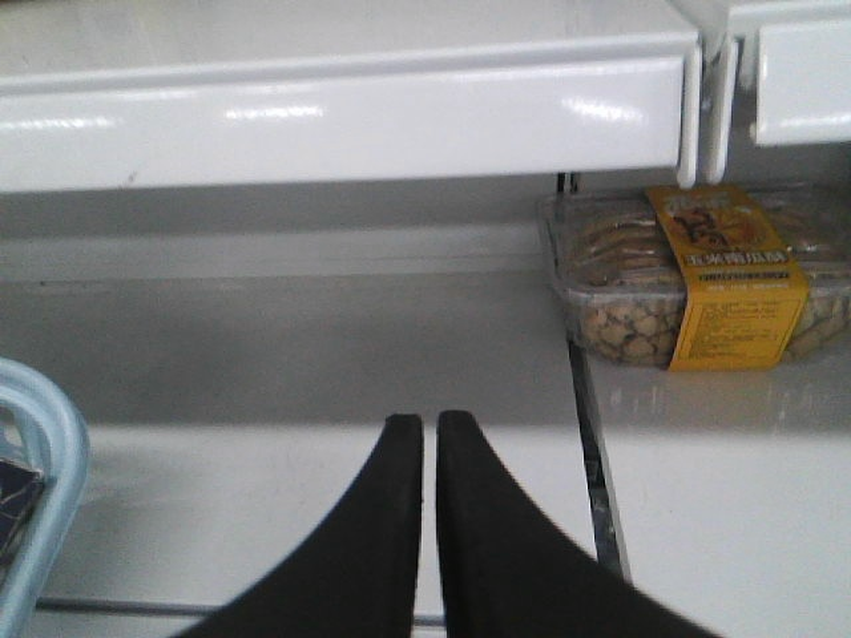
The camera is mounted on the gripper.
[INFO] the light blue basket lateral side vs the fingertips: Left.
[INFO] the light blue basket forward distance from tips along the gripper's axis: 155 mm.
